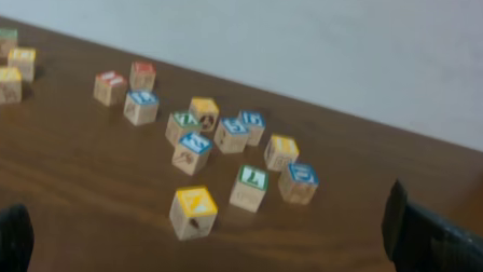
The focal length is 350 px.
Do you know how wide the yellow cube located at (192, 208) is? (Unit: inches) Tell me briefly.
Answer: Edge to edge, the yellow cube located at (192, 208) spans 1.7 inches.
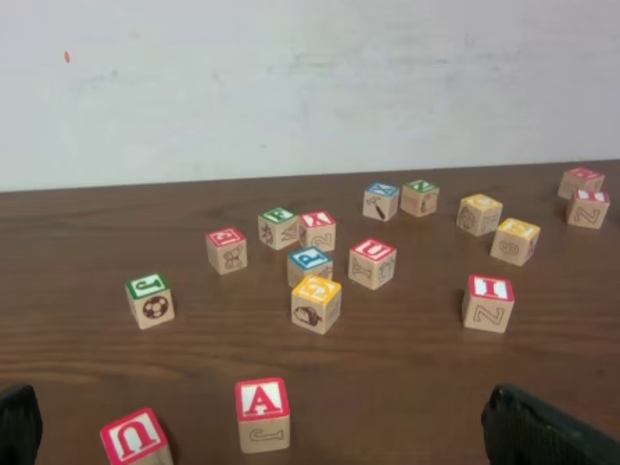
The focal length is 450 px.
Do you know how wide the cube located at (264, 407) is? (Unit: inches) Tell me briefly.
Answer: Edge to edge, the cube located at (264, 407) spans 1.2 inches.
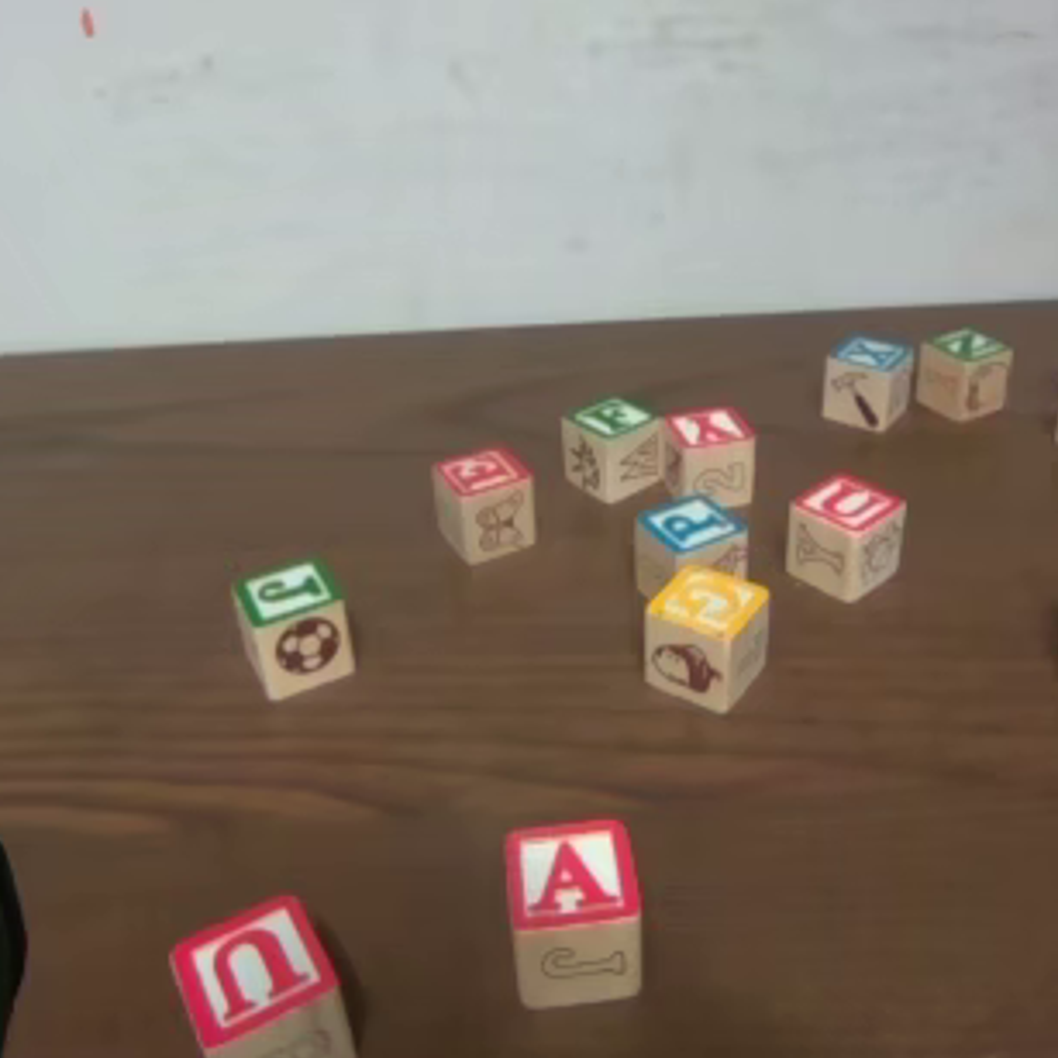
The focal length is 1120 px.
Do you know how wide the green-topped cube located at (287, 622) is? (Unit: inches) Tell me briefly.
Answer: Edge to edge, the green-topped cube located at (287, 622) spans 1.3 inches.
